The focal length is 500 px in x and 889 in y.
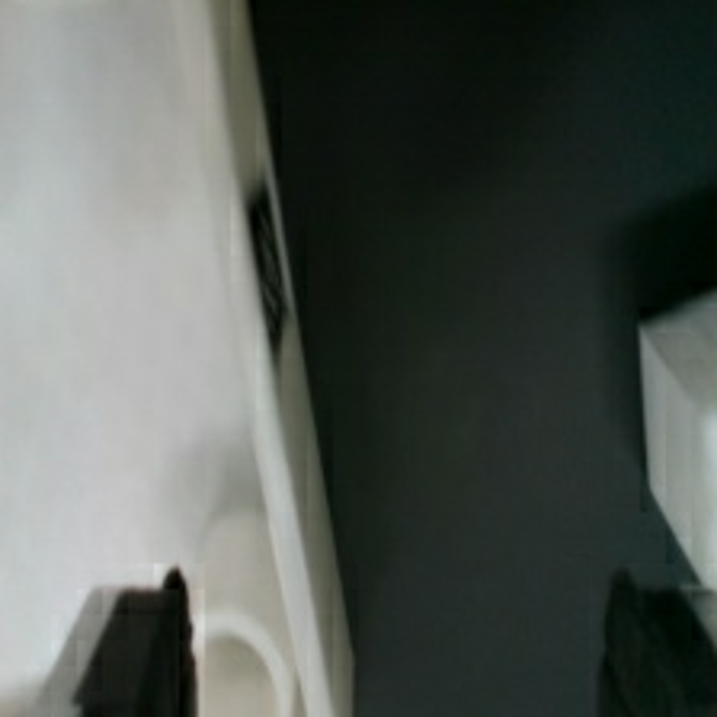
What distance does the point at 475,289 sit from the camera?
132 mm

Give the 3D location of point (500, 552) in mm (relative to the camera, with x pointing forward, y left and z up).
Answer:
(150, -41, -33)

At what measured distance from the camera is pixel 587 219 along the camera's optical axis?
0.419ft

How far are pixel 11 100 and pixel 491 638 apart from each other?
15.3 cm

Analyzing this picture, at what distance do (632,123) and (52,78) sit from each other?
0.14 metres

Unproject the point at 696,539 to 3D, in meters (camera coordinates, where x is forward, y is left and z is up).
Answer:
(0.123, -0.081, -0.026)

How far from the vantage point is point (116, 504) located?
14.7 cm

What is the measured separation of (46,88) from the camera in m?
0.12

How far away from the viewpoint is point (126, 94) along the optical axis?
119 mm

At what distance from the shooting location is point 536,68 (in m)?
0.12

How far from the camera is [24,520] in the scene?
148 mm

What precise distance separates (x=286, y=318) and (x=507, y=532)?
0.07 metres

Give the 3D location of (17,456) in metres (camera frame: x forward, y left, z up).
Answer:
(0.143, 0.098, -0.016)

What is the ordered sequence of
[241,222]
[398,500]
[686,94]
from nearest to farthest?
[241,222] < [686,94] < [398,500]

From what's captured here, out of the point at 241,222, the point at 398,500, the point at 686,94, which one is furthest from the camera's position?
the point at 398,500

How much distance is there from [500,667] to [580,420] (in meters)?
0.05

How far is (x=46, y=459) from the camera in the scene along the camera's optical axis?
14.3 centimetres

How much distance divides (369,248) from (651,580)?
10.3 centimetres

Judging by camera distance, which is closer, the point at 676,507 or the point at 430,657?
the point at 676,507

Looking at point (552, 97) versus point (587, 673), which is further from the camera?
point (587, 673)

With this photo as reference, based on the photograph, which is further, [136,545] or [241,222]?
[136,545]

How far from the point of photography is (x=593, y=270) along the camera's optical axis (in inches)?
5.14
